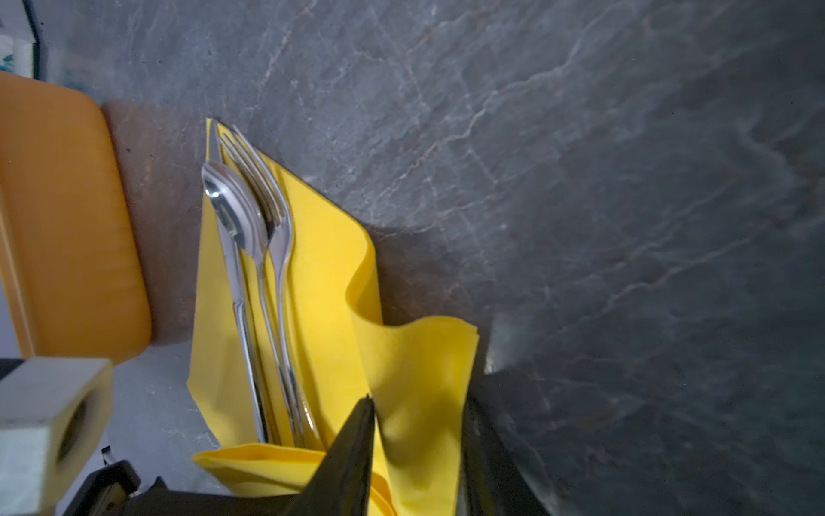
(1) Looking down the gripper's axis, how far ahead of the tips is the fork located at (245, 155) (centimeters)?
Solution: 8.5 centimeters
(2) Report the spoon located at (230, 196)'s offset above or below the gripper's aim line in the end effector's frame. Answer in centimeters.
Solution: up by 4.9 centimeters
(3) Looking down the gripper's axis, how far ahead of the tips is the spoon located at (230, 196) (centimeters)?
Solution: 6.5 centimeters
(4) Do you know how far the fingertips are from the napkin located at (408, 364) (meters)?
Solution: 0.016 meters
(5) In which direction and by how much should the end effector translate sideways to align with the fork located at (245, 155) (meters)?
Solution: left by 0.082 meters
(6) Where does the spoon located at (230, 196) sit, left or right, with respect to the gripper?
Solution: left
